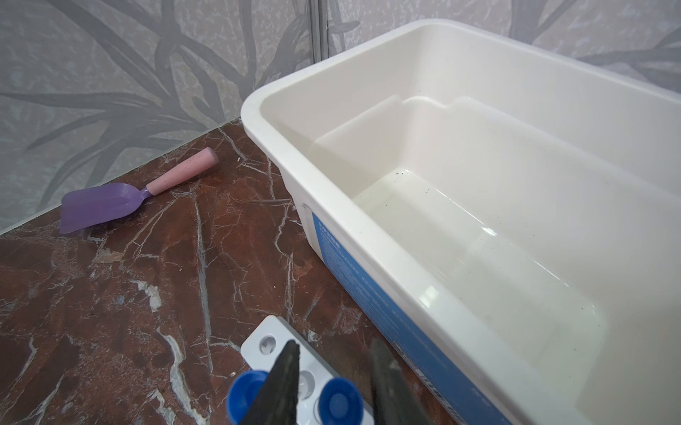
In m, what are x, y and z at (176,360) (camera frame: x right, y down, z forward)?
(-0.152, 0.135, 0.236)

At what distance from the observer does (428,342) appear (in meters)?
0.138

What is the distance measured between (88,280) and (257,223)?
0.202 m

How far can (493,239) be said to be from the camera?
292 mm

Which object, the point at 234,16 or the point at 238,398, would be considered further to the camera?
the point at 234,16

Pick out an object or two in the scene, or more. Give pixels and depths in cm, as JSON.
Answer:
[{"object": "blue cap", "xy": [341, 400], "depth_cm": 6.9}]

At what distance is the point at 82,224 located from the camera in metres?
0.302

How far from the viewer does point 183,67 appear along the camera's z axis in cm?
42.5

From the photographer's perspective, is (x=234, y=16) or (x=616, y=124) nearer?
(x=616, y=124)

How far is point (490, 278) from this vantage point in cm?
26.8

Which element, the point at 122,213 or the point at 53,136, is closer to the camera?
the point at 122,213

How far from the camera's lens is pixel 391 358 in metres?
0.080

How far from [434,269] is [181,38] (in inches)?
20.31

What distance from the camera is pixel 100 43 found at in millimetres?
345

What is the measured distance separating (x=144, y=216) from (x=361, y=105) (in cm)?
32.2

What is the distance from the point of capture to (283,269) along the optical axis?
285 millimetres

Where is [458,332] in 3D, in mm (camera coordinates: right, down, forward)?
(45, 39, 85)

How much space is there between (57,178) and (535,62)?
0.658 m
